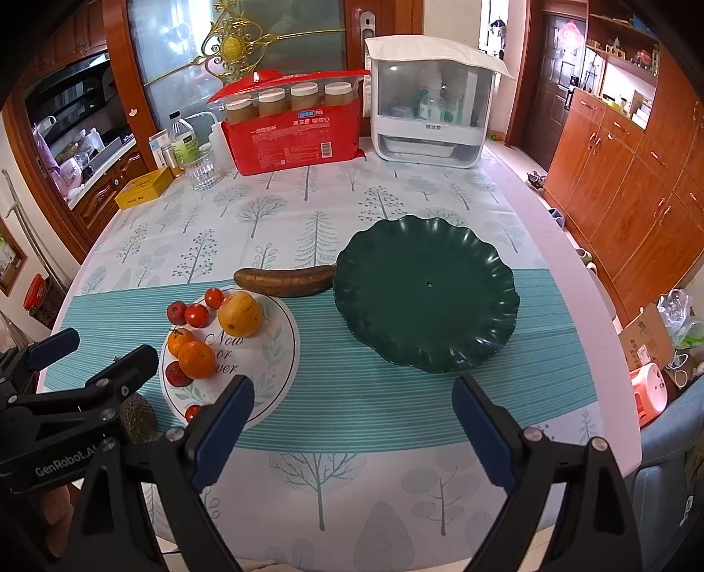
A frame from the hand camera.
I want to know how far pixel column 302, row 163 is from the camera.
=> Roughly 544mm from the viewpoint.
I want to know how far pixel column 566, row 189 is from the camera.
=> Roughly 1440mm from the viewpoint.
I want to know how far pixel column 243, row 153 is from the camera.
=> Roughly 487mm from the viewpoint.
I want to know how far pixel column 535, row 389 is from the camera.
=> Roughly 259mm from the viewpoint.
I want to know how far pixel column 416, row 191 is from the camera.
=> Roughly 476mm from the viewpoint.
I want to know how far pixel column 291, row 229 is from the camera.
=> Roughly 423mm from the viewpoint.
